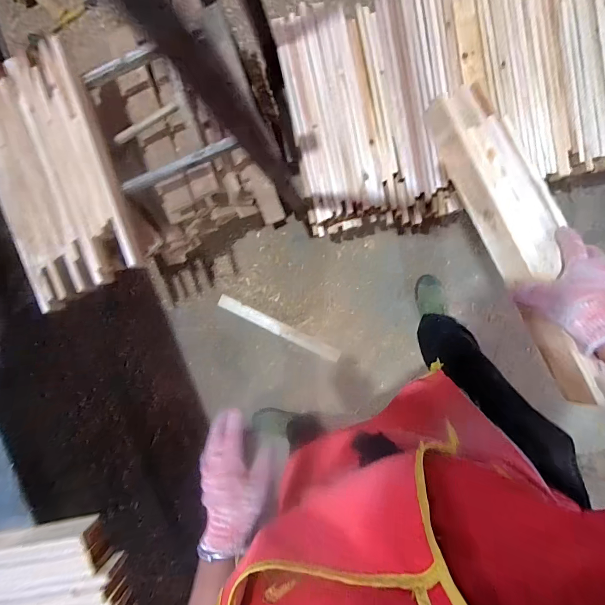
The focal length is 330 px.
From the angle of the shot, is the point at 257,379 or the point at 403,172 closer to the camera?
the point at 403,172

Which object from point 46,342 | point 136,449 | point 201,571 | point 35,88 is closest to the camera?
point 201,571

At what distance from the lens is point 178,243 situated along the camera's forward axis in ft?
3.243

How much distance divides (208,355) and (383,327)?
722 mm

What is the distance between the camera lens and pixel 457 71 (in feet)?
2.724

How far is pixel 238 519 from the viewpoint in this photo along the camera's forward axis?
1.395 ft

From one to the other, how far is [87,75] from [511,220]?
918 millimetres

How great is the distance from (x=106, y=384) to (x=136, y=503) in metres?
0.565

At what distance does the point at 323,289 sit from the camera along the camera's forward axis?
50.22 inches

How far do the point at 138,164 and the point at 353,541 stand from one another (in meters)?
1.060

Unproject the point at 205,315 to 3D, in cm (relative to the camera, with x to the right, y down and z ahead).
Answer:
(-39.7, 5.4, 135.0)

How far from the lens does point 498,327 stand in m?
1.219

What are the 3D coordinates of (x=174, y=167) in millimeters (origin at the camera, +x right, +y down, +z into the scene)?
(-294, -311, 761)

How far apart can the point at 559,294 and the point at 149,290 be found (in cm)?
145.6

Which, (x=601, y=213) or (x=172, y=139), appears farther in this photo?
(x=601, y=213)

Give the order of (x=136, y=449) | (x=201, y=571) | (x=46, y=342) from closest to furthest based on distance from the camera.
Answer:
(x=201, y=571)
(x=46, y=342)
(x=136, y=449)

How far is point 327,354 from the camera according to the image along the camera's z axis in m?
1.301

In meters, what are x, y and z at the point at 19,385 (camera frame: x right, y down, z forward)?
(-0.919, 0.269, 1.073)

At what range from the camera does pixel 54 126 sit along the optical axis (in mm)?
716

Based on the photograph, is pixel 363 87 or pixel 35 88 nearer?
pixel 35 88

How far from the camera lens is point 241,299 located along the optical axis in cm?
130.9

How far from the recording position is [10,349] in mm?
911

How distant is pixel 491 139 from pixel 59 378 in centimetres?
153.3
